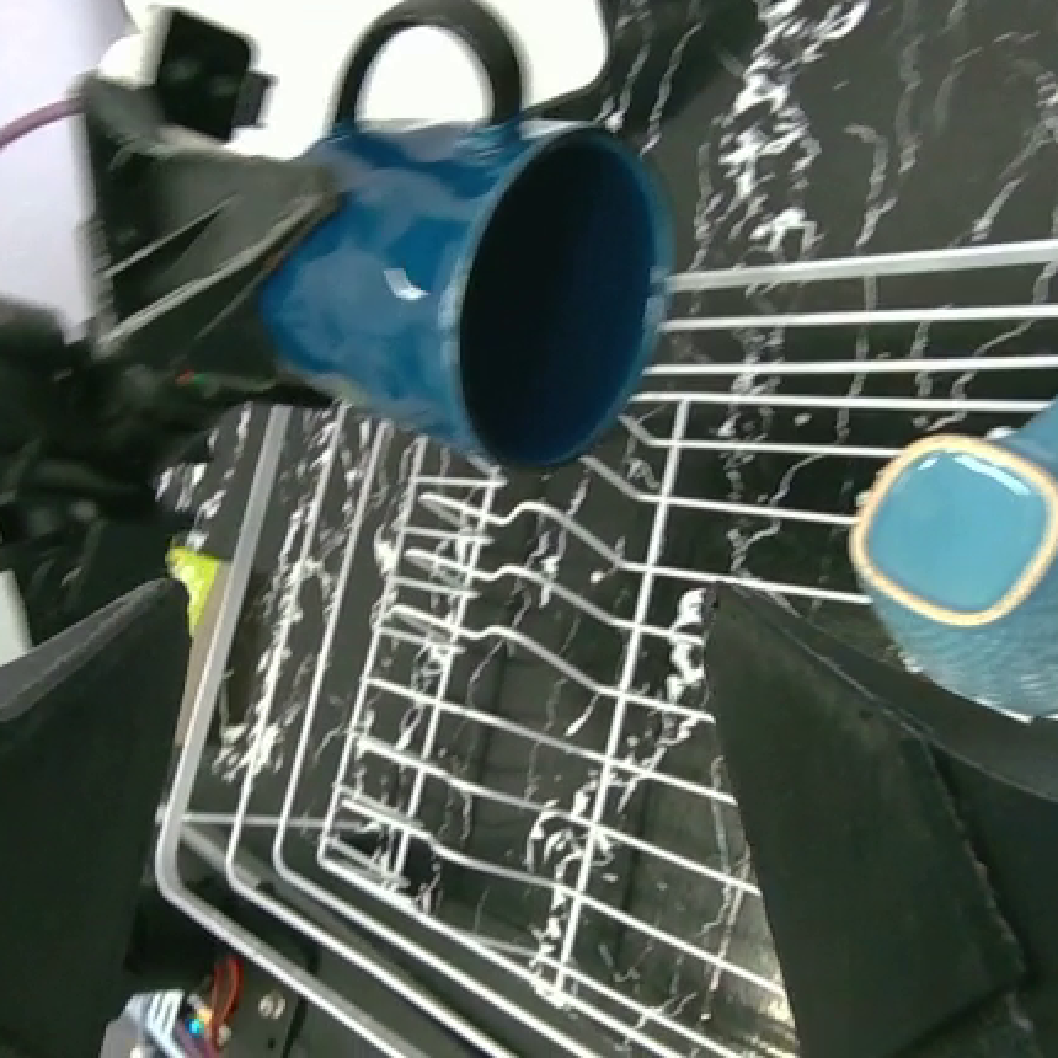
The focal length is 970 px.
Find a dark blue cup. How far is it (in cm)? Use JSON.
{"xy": [481, 227], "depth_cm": 21.2}
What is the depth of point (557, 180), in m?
0.257
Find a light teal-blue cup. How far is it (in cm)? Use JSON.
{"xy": [1000, 559], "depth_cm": 25.3}
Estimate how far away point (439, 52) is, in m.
0.600
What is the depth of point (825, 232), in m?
0.453
